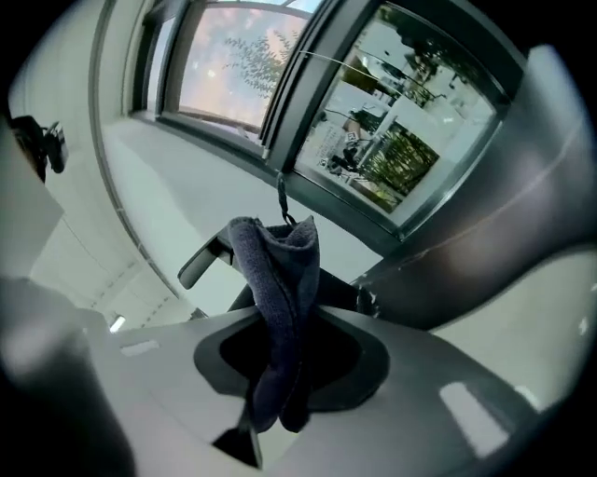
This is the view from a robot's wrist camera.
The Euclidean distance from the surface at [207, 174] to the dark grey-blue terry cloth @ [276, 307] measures 53 cm.
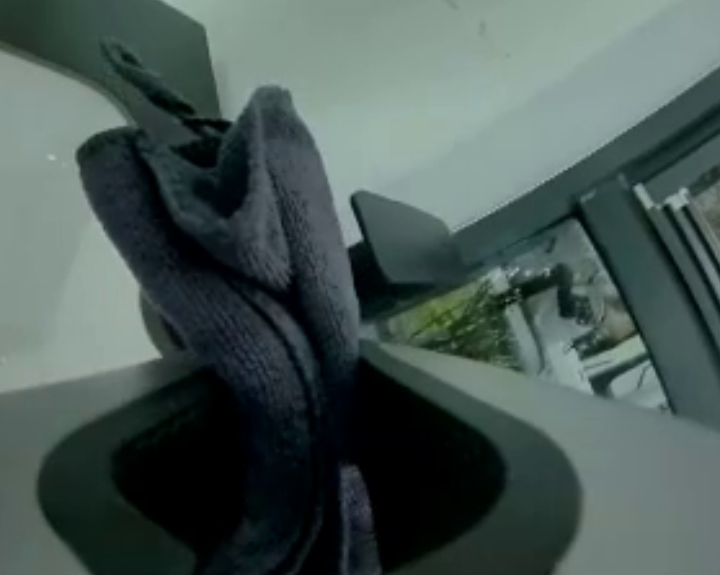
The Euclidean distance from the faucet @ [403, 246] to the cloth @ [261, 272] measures 10 cm.
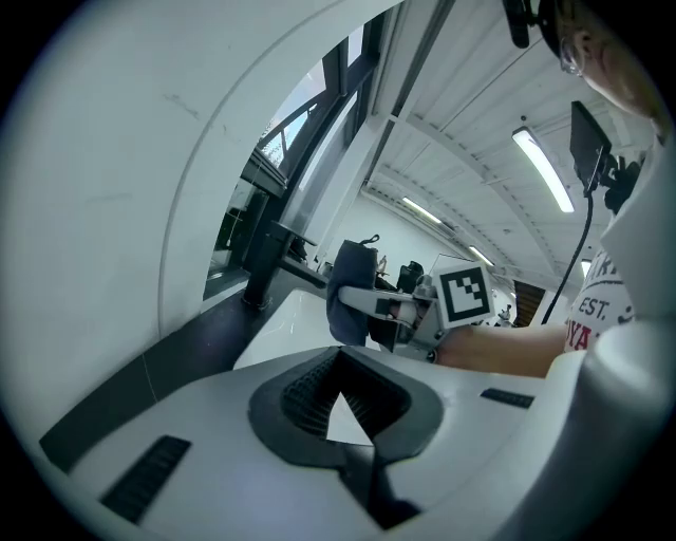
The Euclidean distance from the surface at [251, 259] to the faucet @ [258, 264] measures 86 cm.
